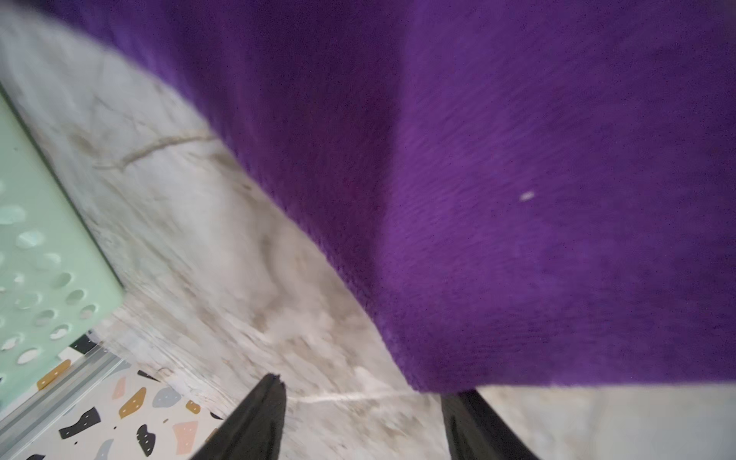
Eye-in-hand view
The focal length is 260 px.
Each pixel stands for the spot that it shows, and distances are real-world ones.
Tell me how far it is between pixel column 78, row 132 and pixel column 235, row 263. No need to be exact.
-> 3 in
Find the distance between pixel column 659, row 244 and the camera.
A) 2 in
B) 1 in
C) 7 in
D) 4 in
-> A
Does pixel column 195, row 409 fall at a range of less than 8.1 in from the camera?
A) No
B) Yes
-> A
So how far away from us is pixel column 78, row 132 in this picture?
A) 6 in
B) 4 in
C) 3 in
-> B
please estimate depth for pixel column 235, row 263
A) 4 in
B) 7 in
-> A
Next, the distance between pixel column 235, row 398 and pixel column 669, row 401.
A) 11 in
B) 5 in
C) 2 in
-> A
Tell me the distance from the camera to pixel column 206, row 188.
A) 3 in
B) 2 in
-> A
